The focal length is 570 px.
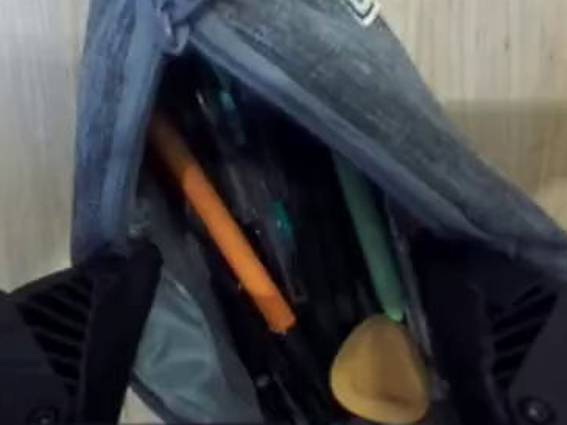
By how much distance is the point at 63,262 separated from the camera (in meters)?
0.251

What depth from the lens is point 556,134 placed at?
0.711 ft

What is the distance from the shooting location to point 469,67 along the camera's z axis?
8.45 inches

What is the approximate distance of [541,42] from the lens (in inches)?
8.27

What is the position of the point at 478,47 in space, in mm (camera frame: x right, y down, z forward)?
(73, -62, 213)

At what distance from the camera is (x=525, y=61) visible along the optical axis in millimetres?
212

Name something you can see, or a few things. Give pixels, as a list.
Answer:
- orange pen (220, 223)
- green pen (369, 240)

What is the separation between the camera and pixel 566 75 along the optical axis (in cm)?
21.2

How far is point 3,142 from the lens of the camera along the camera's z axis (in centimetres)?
24.1

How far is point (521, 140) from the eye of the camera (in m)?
0.219

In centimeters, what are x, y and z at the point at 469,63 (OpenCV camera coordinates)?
(7.0, -5.6, 21.4)
